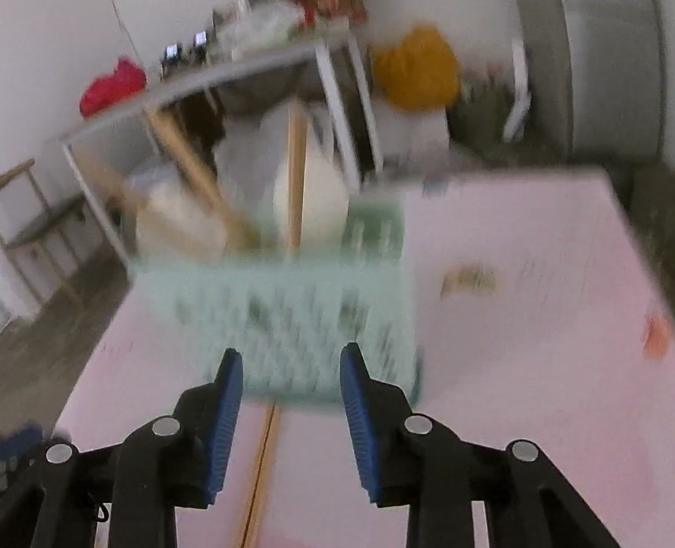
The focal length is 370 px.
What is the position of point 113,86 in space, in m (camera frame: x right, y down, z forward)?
(-0.808, -0.705, 1.036)

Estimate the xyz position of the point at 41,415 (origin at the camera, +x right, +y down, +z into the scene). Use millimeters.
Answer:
(-1002, 506, 880)

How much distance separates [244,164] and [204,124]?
71.0 cm

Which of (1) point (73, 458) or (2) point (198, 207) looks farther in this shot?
(2) point (198, 207)

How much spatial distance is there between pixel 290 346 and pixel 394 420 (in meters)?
0.163

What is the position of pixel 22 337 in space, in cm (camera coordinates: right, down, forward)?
(-152.7, 32.5, 127.3)

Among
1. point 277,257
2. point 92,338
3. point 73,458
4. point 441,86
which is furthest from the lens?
point 441,86

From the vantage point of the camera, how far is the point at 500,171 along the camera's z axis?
59.58 inches

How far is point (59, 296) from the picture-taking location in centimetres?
148.9

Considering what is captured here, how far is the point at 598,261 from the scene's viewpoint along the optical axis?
0.321 metres

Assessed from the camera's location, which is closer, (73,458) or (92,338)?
(73,458)

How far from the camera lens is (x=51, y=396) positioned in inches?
37.18

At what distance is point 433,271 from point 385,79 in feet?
4.757

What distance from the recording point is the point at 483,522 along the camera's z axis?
0.575 ft

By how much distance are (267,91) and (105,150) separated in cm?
101.3

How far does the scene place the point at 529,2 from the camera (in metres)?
1.255

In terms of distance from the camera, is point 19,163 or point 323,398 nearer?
point 323,398

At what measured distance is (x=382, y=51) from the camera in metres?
1.471

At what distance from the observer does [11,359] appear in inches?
45.53

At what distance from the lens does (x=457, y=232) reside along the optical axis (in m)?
0.416

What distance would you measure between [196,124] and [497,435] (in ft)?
6.762

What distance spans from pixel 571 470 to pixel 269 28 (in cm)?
109.1

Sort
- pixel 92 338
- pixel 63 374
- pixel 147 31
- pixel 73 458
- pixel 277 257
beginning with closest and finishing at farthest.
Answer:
pixel 73 458, pixel 277 257, pixel 63 374, pixel 92 338, pixel 147 31
